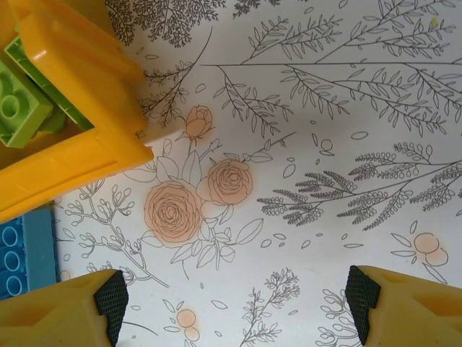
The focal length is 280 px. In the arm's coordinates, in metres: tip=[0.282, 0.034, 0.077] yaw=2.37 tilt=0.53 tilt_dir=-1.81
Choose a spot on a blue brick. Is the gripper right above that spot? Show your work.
Blue brick: at (24, 249)
Spot straight below the gripper: (269, 238)
Error right in the image ≈ -0.151 m
Error up in the image ≈ -0.009 m
Image right, in the arm's axes = (cos(yaw), sin(yaw)) = (cos(2.37), sin(2.37)) = (-0.717, 0.697)
Image up, in the arm's axes = (-sin(yaw), cos(yaw)) = (-0.697, -0.717)
Move = error right · image right + error up · image up = -0.151 · (-0.717, 0.697) + (-0.009) · (-0.697, -0.717) = (0.115, -0.099) m
Goal = tip + move = (0.282, 0.034) + (0.115, -0.099) = (0.397, -0.065) m
Distance to move = √(0.115² + (-0.099)²) = 0.152 m
Lined up (within 0.02 m)? 0.152 ≥ 0.02, so no
